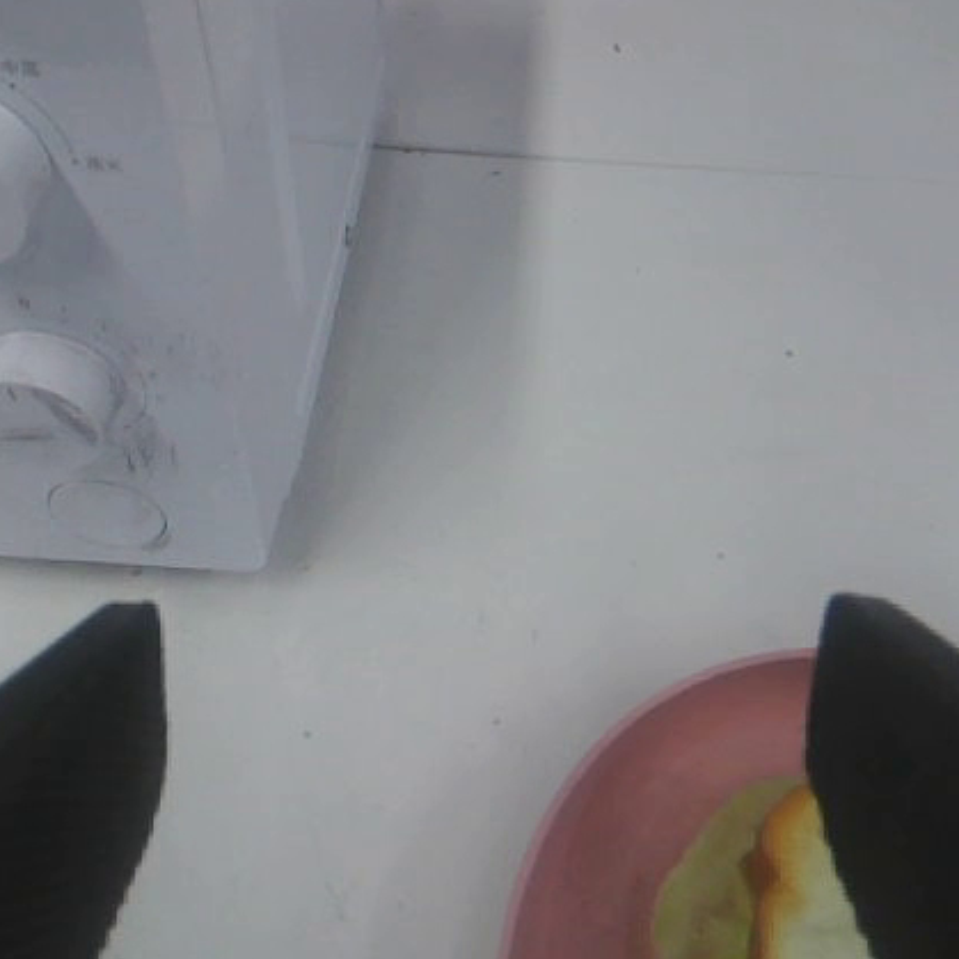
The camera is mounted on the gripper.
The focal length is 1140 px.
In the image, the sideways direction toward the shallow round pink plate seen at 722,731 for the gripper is right.
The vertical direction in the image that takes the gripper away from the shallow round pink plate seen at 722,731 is up.
